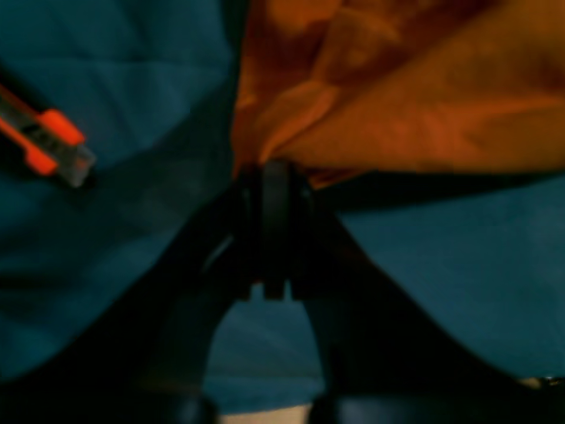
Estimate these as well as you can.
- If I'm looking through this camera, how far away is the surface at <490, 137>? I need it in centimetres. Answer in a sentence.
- The distance between the lens and the surface at <490, 137> is 17.1 cm.
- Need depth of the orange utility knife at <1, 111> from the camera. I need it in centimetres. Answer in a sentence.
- From where the picture was taken, the orange utility knife at <1, 111> is about 16.1 cm away.
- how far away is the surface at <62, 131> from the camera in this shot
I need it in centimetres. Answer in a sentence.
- From the lens, the surface at <62, 131> is about 16.7 cm away.
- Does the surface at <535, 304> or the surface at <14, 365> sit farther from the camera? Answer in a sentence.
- Comparing how far the surface at <535, 304> and the surface at <14, 365> are from the camera, the farther is the surface at <535, 304>.
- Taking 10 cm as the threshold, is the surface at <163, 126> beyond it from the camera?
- Yes.
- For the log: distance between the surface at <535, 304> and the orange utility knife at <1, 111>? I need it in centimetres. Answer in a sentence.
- The Euclidean distance from the surface at <535, 304> to the orange utility knife at <1, 111> measures 32.6 cm.
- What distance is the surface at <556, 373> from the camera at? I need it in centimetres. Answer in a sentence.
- In camera coordinates, the surface at <556, 373> has a depth of 20.3 cm.
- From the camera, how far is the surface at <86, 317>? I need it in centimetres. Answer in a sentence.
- Along the camera's viewing axis, the surface at <86, 317> is 17.6 cm out.
